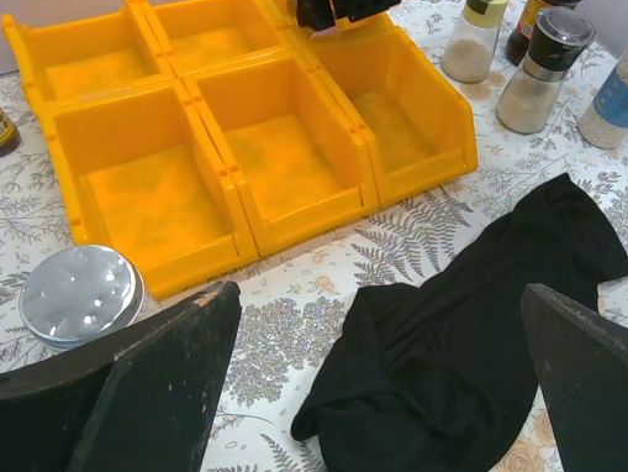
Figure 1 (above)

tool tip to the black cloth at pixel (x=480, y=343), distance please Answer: approx. 29.0 cm
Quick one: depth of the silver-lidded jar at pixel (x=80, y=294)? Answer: approx. 25.3 cm
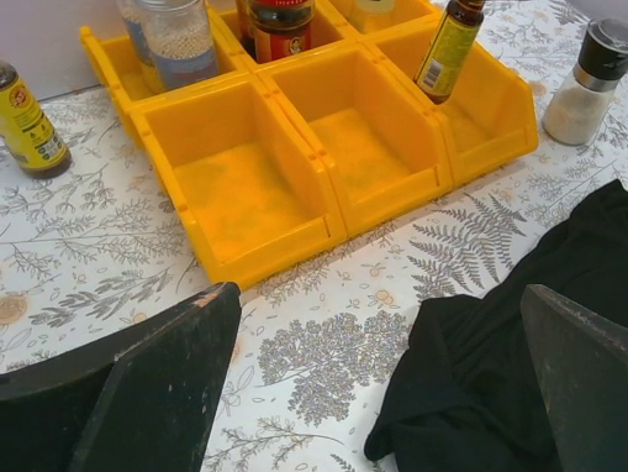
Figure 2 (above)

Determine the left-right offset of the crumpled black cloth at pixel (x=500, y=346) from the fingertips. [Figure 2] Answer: right: 9.4 cm
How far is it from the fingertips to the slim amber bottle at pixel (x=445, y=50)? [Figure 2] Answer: approx. 37.6 cm
